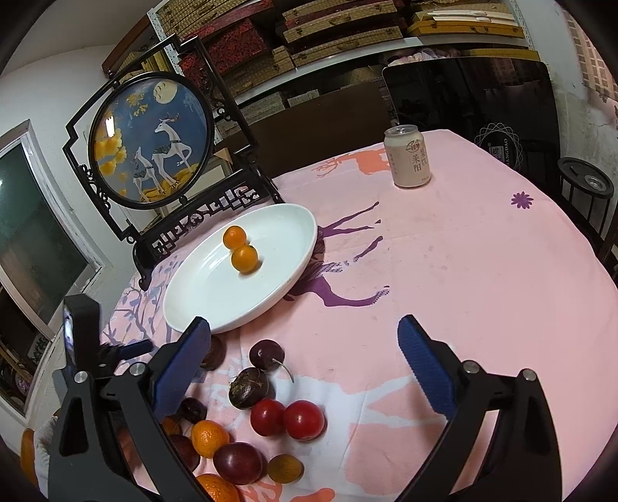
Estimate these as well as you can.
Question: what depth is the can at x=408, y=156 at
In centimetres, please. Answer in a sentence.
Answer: The depth is 30.4 centimetres.

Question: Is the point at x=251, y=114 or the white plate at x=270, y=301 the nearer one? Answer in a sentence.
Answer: It's the white plate at x=270, y=301.

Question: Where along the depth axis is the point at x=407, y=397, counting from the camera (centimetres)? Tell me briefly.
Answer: 13.9 centimetres from the camera.

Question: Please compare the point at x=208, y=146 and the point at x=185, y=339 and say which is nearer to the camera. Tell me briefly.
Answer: Looks like the point at x=185, y=339.

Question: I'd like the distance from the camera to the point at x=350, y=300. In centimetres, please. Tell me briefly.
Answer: Depth: 23.2 centimetres.

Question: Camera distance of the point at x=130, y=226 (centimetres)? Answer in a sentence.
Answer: It's about 45.7 centimetres away.

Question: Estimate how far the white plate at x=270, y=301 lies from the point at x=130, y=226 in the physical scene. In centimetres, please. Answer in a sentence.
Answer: They're about 46.2 centimetres apart.

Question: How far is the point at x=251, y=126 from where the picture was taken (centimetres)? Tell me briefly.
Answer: About 106.8 centimetres.

